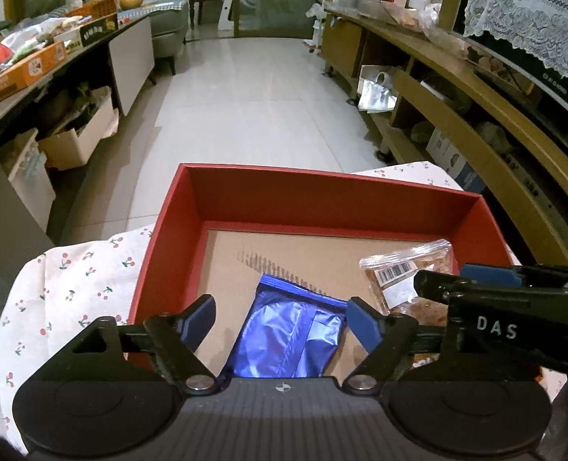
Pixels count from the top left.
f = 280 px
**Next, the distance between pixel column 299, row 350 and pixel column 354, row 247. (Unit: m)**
0.118 m.

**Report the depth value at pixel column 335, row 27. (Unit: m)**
1.025 m.

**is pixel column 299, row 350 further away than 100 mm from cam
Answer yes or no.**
Yes.

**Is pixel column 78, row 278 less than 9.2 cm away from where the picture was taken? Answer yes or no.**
No.

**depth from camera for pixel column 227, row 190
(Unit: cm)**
22.6 cm.

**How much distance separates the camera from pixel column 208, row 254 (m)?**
0.237 m.

